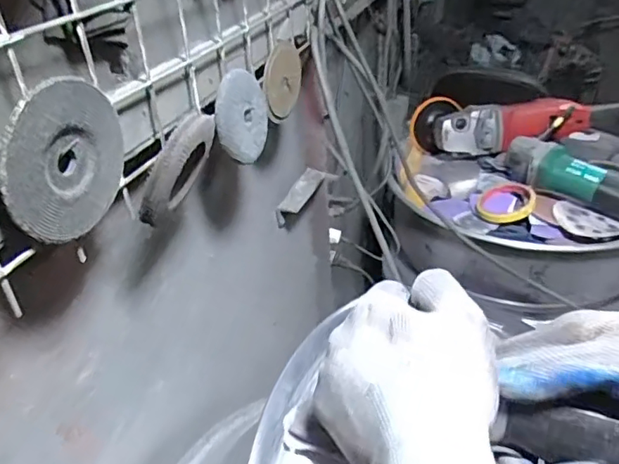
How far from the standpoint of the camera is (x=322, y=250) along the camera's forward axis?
3.050 ft

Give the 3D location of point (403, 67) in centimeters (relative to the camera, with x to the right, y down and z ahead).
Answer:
(22.4, -39.3, 129.7)

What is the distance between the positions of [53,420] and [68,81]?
0.271 metres

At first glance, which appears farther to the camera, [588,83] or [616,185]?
[588,83]

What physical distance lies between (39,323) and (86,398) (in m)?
0.097

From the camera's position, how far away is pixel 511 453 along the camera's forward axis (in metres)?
0.312

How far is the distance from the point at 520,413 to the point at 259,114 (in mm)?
352

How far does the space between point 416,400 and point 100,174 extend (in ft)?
0.781

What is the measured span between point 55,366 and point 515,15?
1814 mm

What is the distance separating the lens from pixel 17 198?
0.291m

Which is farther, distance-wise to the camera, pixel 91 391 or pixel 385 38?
pixel 385 38

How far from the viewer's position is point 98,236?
0.434 m

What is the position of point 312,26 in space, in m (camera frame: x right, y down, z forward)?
(0.004, -0.254, 0.672)

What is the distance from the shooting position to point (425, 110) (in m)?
1.066

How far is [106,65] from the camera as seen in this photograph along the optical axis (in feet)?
1.226

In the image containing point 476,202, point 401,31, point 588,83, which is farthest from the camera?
point 588,83

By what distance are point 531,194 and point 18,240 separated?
0.746 meters

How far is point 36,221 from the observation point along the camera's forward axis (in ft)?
1.005

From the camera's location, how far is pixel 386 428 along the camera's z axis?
0.276 m

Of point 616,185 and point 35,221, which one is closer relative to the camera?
point 35,221

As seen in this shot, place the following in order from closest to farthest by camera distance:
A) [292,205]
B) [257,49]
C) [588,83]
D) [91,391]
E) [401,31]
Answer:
[91,391] < [257,49] < [292,205] < [401,31] < [588,83]

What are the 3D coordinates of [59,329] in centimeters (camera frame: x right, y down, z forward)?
(-19.4, 7.6, 42.2)

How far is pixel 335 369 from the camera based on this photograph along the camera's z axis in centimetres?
30.8
